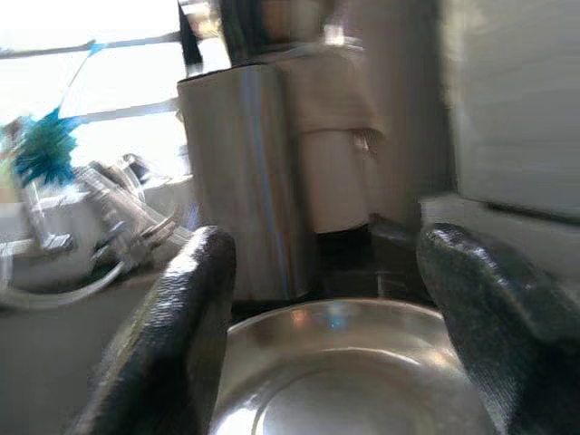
- the spot at (274, 422) distance from viewpoint: 0.221m
- the spot at (477, 259) → the spot at (265, 354) length: 0.226m
- the spot at (260, 103) vs the spot at (217, 252) nearer: The spot at (217, 252)
- the spot at (179, 300)/the spot at (265, 354) closer to camera: The spot at (179, 300)
